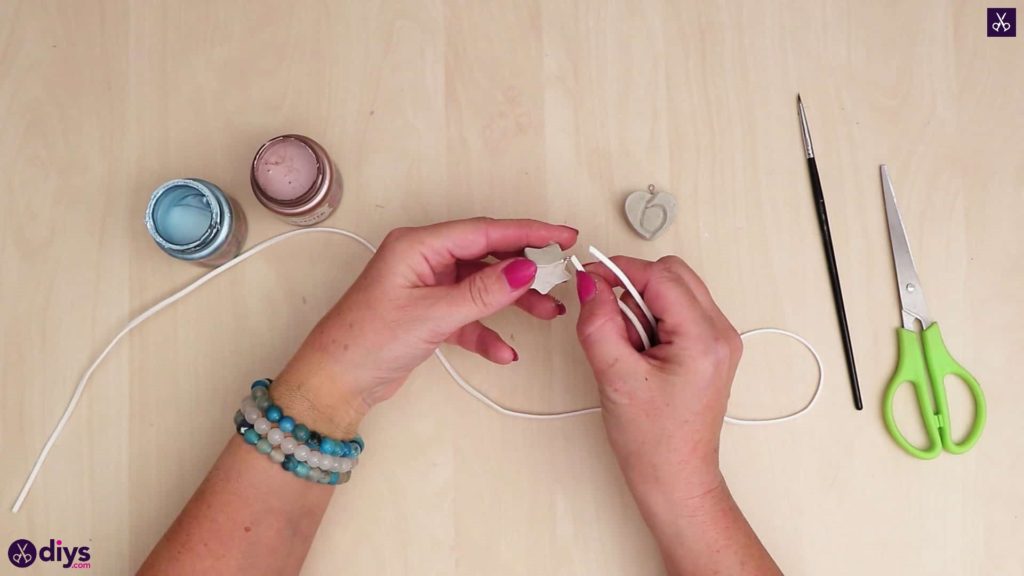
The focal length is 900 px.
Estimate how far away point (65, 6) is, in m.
0.533
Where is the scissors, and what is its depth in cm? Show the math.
Pixel: (923, 354)
Endpoints: (884, 165), (945, 450)
Apparent size = √((945 - 884)² + (450 - 165)²) = 291 px
Physical size ≈ 16.9 cm
Distance = focal length × physical size / apparent size = 900 × 16.9 / 291 = 52.3 cm
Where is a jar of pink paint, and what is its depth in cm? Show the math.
Pixel: (296, 179)
Endpoints: (261, 146), (330, 214)
Apparent size = √((330 - 261)² + (214 - 146)²) = 97 px
Physical size ≈ 5.3 cm
Distance = focal length × physical size / apparent size = 900 × 5.3 / 97 = 49.2 cm
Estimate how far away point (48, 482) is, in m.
0.506
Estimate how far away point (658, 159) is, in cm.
53.2
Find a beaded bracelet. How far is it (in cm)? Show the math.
Pixel: (296, 445)
Endpoints: (241, 408), (350, 475)
Apparent size = √((350 - 241)² + (475 - 408)²) = 128 px
Physical size ≈ 6.6 cm
Distance = focal length × physical size / apparent size = 900 × 6.6 / 128 = 46.4 cm
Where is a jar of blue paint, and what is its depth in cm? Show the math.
Pixel: (196, 221)
Endpoints: (150, 200), (244, 243)
Apparent size = √((244 - 150)² + (243 - 200)²) = 103 px
Physical size ≈ 5.7 cm
Distance = focal length × physical size / apparent size = 900 × 5.7 / 103 = 49.8 cm
